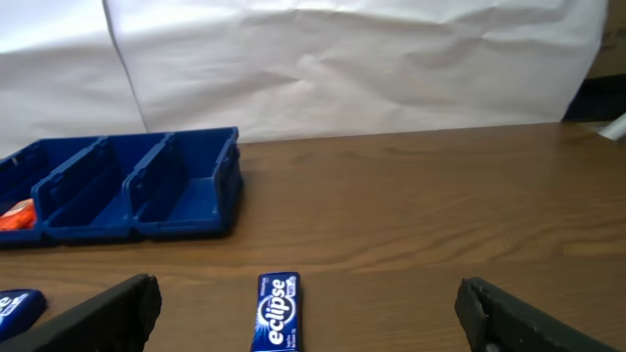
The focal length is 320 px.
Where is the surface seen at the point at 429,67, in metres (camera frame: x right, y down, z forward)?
(0.208, -0.195, 0.560)

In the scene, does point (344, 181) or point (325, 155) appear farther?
point (325, 155)

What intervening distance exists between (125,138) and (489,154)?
573 millimetres

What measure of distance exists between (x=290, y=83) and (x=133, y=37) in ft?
0.846

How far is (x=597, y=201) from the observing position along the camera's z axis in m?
0.404

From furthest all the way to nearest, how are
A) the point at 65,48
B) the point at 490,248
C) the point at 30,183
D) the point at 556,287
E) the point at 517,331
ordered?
the point at 65,48 > the point at 30,183 > the point at 490,248 > the point at 556,287 > the point at 517,331

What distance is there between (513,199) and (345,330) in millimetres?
296

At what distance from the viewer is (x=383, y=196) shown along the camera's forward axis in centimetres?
44.1

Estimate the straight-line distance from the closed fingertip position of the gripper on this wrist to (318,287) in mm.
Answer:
223

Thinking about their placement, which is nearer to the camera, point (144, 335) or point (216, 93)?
point (144, 335)

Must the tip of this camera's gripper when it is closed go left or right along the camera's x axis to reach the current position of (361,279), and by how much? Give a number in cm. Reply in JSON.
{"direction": "right", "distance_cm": 4.9}

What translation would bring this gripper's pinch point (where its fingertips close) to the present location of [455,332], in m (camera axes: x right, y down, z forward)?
(0.118, 0.096, 0.162)

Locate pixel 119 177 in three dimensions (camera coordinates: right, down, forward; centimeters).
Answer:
(-29.0, -0.3, 48.2)

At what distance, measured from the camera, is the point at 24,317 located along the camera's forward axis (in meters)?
0.281

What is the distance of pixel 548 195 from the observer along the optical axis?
0.422 metres

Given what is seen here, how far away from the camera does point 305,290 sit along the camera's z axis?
12.08 inches

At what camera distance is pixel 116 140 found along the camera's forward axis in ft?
1.528

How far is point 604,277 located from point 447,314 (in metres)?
0.165

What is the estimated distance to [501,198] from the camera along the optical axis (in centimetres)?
42.3

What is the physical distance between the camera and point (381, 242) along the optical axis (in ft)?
1.184

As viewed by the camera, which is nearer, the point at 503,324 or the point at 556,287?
the point at 503,324

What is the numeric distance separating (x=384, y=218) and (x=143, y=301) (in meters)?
0.339

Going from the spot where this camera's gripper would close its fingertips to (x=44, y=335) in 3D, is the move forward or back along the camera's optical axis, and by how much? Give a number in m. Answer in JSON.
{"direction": "back", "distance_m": 0.040}

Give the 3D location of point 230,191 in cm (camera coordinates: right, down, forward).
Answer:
(-10.2, 1.5, 40.5)

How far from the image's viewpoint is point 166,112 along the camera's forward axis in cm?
57.5

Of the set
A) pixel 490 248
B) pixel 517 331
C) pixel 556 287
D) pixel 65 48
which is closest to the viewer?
pixel 517 331

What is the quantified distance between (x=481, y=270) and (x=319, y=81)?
39.0 centimetres
